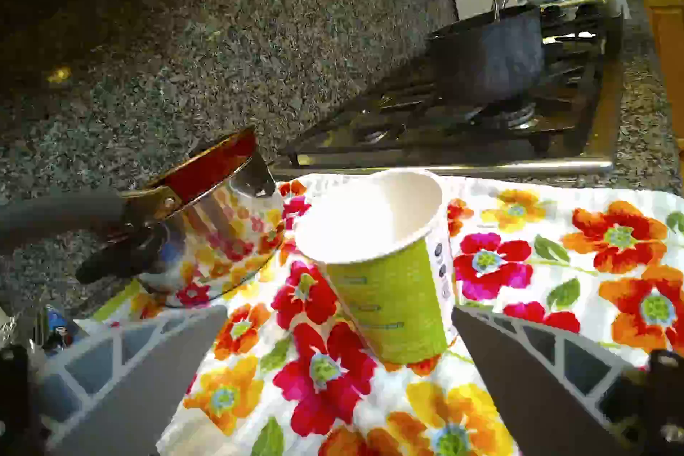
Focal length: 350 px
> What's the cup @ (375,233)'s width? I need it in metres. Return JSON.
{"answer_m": 0.066}
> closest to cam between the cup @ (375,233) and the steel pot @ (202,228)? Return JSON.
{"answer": "cup"}
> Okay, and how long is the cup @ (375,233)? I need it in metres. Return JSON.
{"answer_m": 0.114}
